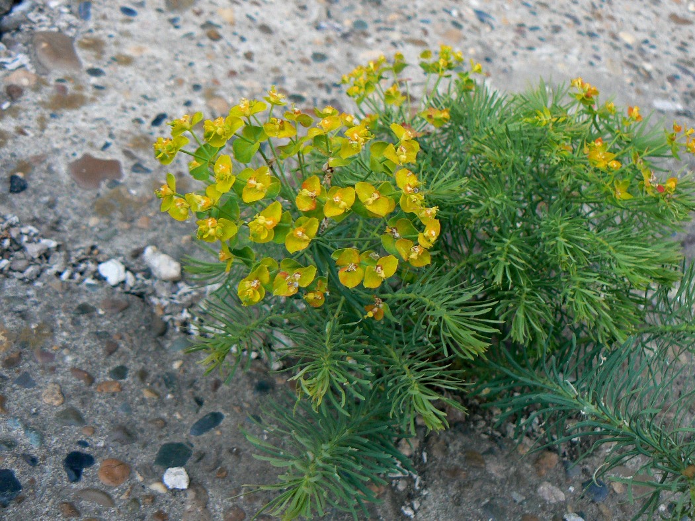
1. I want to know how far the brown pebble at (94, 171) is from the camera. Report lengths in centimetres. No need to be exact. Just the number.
46
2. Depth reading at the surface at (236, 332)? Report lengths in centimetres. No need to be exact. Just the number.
37
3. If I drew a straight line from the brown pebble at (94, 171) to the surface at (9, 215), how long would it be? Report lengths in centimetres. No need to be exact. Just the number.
5
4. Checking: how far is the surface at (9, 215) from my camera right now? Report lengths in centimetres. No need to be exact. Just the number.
43
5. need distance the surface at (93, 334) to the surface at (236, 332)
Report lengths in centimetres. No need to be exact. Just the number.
8
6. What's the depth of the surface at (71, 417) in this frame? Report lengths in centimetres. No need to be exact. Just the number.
39
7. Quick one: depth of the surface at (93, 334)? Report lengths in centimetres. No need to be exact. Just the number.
41
